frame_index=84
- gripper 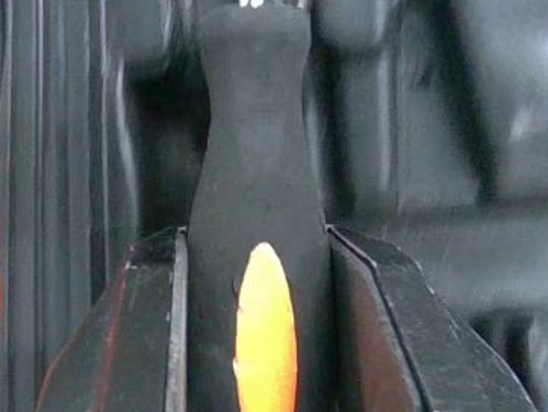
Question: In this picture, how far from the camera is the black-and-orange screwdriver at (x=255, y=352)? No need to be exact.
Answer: 0.08 metres

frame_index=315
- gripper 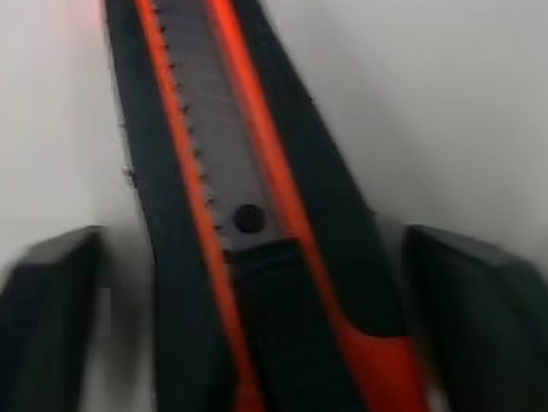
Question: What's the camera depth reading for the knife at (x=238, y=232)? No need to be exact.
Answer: 0.09 metres

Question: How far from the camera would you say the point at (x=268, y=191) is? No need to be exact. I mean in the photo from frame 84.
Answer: 0.08 metres

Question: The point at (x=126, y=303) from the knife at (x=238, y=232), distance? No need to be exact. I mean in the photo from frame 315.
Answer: 0.03 metres

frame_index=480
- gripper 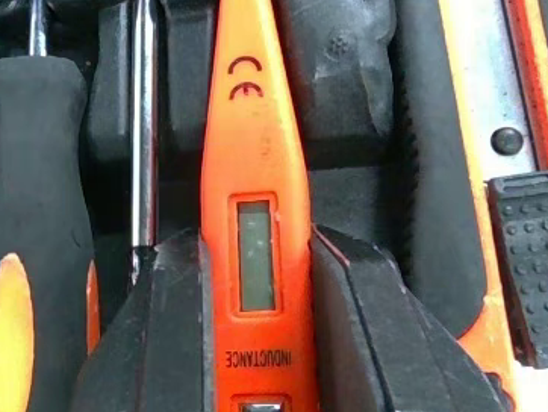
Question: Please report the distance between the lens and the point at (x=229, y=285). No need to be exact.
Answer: 0.09 metres

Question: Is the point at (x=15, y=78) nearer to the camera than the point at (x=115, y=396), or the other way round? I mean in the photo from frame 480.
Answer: The point at (x=115, y=396)

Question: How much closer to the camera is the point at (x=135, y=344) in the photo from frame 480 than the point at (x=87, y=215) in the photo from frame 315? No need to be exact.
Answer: 0.04 metres

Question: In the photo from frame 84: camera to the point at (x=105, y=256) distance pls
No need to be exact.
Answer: 0.10 metres

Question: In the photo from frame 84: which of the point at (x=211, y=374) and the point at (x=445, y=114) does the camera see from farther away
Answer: The point at (x=445, y=114)

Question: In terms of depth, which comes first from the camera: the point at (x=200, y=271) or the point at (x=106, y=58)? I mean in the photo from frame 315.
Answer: The point at (x=200, y=271)

